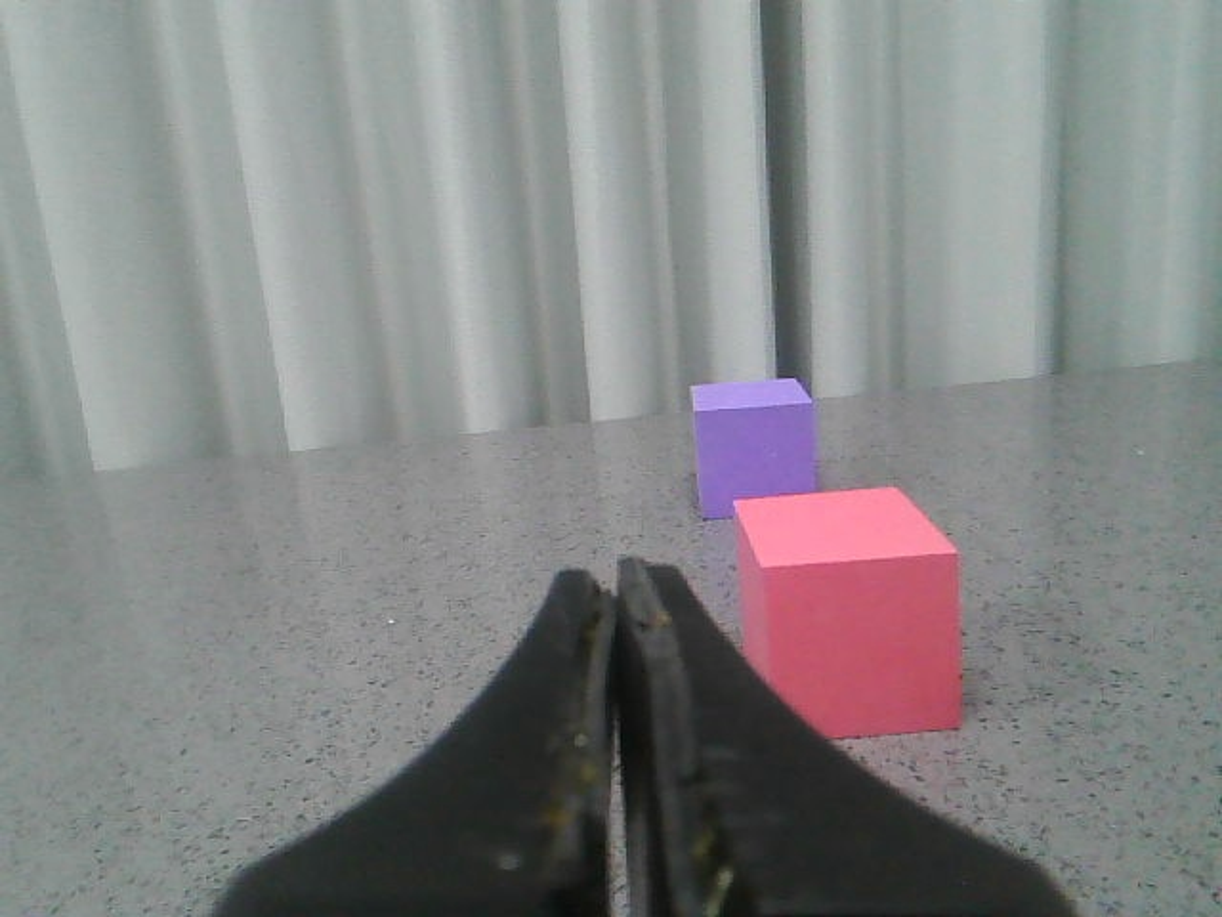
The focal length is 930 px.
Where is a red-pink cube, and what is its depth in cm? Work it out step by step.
Position in the image: (846, 572)
Endpoints: (843, 492), (859, 734)
Span in the image = sqrt((859 - 843)^2 + (734 - 492)^2) = 243 px
Real span: about 8.1 cm
Depth = focal length * real span / span in the image = 930 * 8.1 / 243 = 31.0 cm
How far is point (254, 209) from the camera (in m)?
0.672
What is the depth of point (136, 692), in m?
0.370
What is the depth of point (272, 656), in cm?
38.8
